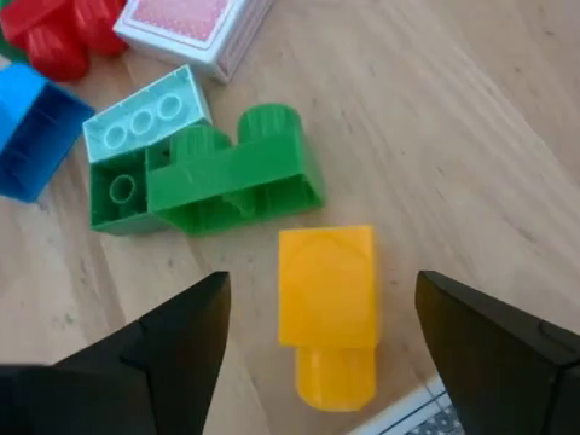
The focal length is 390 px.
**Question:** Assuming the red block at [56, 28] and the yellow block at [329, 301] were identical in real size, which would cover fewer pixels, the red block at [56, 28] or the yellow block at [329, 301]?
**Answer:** the red block

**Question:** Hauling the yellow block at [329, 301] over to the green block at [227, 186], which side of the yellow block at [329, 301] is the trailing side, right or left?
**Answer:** right

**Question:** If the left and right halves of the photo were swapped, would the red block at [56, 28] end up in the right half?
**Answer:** yes

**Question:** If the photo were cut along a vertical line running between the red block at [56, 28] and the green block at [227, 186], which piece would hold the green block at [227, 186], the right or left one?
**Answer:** right

